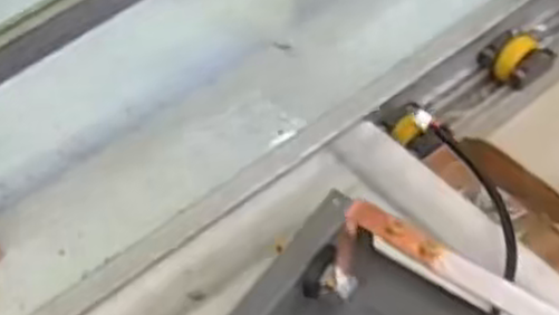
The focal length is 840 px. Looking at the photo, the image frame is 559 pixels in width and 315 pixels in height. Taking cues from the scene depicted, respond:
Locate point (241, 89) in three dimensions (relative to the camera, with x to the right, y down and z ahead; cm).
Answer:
(-3.5, -6.1, 76.2)

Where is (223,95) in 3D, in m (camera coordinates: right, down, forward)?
(-0.051, -0.056, 0.758)

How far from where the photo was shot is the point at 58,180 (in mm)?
694

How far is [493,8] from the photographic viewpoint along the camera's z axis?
0.815m

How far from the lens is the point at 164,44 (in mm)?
810

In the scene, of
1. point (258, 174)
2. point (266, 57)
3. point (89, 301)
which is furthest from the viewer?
point (266, 57)

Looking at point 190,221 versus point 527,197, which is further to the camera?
point 527,197

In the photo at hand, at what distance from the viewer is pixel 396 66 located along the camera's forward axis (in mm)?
774

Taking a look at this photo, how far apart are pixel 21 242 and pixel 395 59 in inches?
14.39

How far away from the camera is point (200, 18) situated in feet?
2.767

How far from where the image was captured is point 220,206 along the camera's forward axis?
681 mm

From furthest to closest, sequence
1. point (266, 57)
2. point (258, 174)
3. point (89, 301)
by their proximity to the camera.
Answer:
point (266, 57), point (258, 174), point (89, 301)

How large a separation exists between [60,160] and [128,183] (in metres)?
0.067

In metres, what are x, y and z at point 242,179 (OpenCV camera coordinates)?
(-0.031, 0.018, 0.699)

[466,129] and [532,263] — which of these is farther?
[466,129]

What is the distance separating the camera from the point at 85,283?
0.645 meters

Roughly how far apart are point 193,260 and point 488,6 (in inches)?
15.05

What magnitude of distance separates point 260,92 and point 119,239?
0.189 m

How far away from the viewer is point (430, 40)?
78.3 cm

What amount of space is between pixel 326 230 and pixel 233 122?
187 mm

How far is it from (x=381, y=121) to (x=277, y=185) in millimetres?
131

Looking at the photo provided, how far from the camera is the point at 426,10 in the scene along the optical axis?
81.5 centimetres

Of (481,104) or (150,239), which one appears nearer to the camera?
(150,239)
